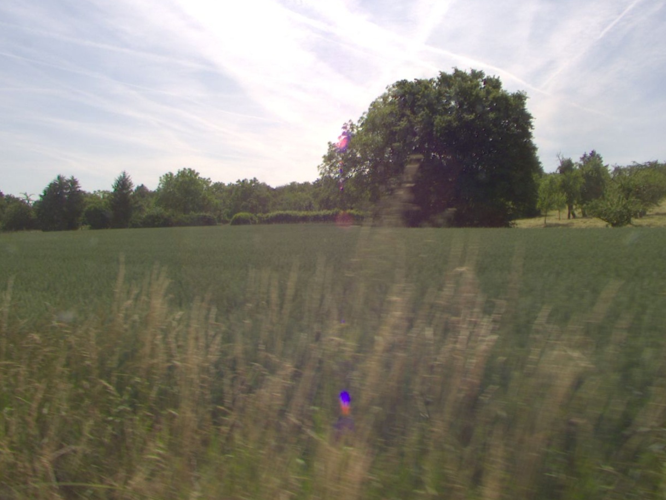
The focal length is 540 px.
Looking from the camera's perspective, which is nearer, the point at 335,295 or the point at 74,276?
the point at 335,295

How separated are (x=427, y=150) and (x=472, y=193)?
5702mm

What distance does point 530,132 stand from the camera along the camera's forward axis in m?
41.8

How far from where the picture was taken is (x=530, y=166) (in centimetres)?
4026

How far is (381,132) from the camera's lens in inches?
2254

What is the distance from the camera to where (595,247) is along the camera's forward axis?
33.7 feet

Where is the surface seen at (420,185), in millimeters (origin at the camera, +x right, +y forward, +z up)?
(7207, 43843, 5061)

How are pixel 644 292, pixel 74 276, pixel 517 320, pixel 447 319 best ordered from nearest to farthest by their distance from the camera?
pixel 517 320 → pixel 447 319 → pixel 644 292 → pixel 74 276

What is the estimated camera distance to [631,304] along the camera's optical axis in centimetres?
405

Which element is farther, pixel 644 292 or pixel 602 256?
pixel 602 256

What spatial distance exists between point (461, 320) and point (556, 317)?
699 mm

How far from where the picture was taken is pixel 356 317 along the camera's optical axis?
15.1ft

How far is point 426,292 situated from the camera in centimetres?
551

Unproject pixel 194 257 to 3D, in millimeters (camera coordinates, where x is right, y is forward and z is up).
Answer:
(-2980, 11594, -157)

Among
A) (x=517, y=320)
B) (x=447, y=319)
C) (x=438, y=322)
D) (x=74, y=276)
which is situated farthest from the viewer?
(x=74, y=276)

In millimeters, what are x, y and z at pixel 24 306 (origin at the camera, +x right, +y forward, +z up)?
(-2792, 4904, -488)

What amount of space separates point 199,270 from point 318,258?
2274 millimetres

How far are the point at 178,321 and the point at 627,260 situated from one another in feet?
23.3

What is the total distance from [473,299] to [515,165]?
3775cm

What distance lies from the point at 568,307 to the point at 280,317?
2365mm

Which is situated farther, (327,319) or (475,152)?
(475,152)

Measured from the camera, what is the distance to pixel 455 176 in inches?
1691

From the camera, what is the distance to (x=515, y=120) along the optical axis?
140 feet
